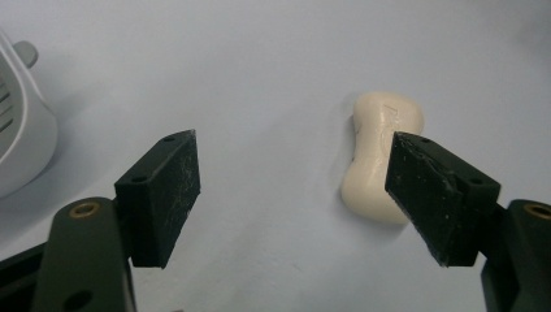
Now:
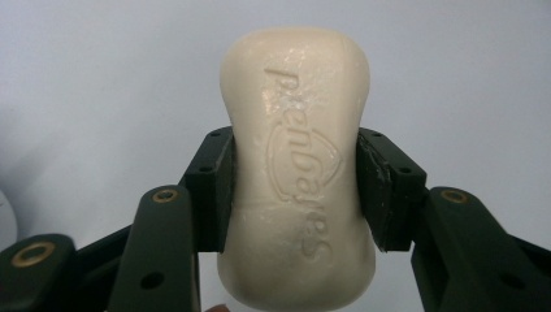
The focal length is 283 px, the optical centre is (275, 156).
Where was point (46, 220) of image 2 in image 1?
[79, 148]
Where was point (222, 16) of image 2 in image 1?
[262, 15]
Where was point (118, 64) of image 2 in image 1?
[169, 36]
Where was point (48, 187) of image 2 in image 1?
[87, 122]
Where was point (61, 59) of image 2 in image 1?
[121, 25]
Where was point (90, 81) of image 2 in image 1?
[142, 45]
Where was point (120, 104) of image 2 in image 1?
[165, 66]
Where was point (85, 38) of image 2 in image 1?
[144, 13]
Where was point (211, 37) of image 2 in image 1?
[250, 28]
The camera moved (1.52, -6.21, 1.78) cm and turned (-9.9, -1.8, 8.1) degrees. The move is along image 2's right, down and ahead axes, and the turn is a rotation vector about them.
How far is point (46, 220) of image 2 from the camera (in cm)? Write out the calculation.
In image 1: (79, 148)
Lens distortion: small
Corrected for the turn = (79, 148) rotated by (9.9, 1.8, -8.1) degrees = (87, 126)
Disparity in y = 126 − 220 = -94 px
Pixels from centre = 126 − 156 = -30 px
Depth = (focal length × move down − pixels from centre × move ahead) / disparity = (283 × (-6.21) − (-30) × 1.78) / (-94) = (-1757.43 − (-53.4)) / (-94) = -1704.03 / (-94) = 18.1 cm
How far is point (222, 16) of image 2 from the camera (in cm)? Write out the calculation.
In image 1: (262, 15)
Lens distortion: small
Corrected for the turn = (262, 15) rotated by (9.9, 1.8, -8.1) degrees = (244, -49)
Disparity in y = -49 − 16 = -65 px
Pixels from centre = -49 − 156 = -205 px
Depth = (focal length × move down − pixels from centre × move ahead) / disparity = (283 × (-6.21) − (-205) × 1.78) / (-65) = (-1757.43 − (-364.9)) / (-65) = -1392.53 / (-65) = 21.4 cm
